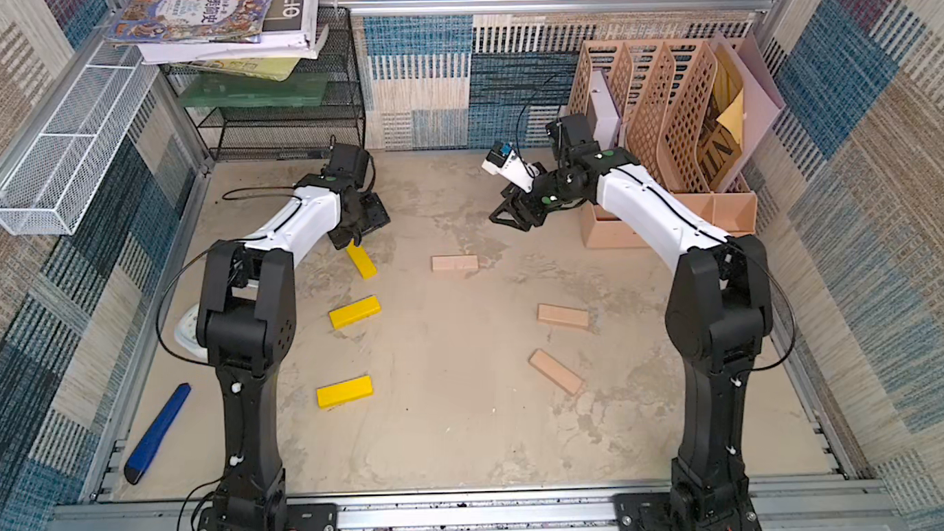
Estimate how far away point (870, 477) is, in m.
0.81
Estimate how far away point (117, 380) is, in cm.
92.9
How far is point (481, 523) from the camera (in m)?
0.77
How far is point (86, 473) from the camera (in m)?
0.85
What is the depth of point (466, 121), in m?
1.21
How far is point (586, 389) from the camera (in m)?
0.88
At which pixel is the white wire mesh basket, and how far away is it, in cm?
(51, 183), 72.5 cm
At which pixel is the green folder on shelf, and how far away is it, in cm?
(198, 89), 101.4 cm
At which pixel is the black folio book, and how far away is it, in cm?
(291, 31), 81.5 cm
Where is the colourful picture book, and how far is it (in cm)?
(170, 6), 82.8 cm
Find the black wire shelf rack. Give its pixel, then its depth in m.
(238, 109), 1.162 m
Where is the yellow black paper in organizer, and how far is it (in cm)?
(720, 141), 100.8 cm
